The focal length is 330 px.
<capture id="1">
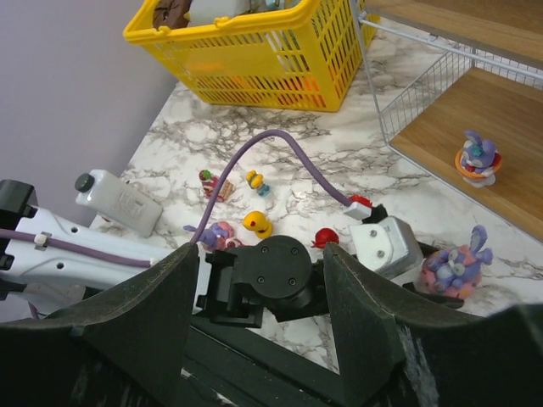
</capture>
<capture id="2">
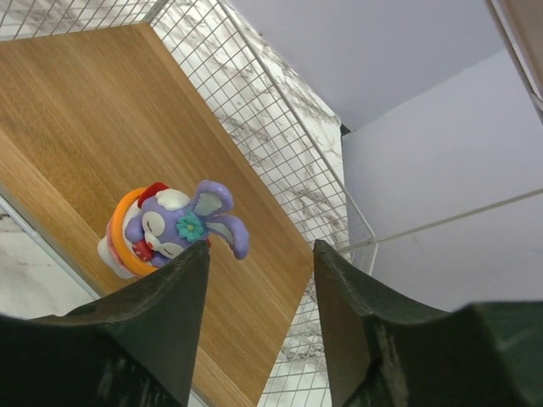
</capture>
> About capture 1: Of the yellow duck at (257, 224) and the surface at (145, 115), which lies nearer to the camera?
The yellow duck at (257, 224) is the nearer one.
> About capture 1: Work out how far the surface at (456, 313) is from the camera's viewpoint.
The surface at (456, 313) sits about 7.3 centimeters away.
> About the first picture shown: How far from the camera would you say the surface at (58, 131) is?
Roughly 77.0 centimeters.
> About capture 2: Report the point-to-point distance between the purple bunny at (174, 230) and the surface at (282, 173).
The distance is about 25.6 centimeters.
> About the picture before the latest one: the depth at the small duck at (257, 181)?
Estimated at 59.4 centimeters.
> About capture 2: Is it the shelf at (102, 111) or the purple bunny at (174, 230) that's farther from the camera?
It's the shelf.
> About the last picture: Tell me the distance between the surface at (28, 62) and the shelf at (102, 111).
Looks like 4.9 centimeters.
